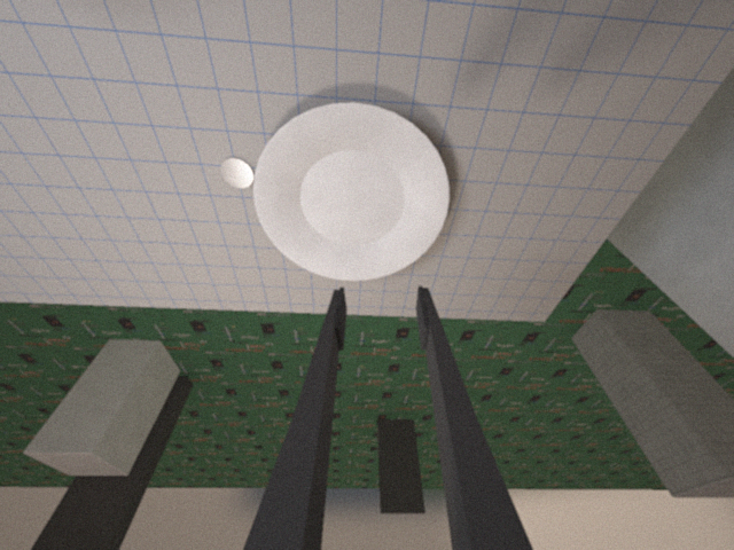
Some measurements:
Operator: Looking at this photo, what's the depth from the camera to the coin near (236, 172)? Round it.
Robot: Approximately 0.24 metres.
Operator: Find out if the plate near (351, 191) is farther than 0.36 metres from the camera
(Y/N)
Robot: N
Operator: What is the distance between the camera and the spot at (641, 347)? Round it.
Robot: Around 1.26 metres.
